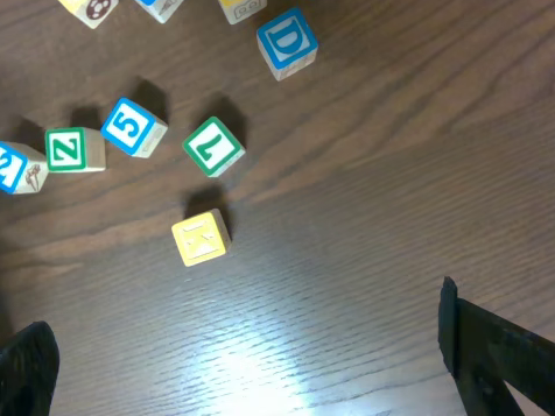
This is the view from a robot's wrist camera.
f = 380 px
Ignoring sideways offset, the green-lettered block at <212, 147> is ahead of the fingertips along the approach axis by 173 mm.
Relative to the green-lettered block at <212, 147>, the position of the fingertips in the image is lower.
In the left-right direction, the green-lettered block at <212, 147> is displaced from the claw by 17 mm to the left.
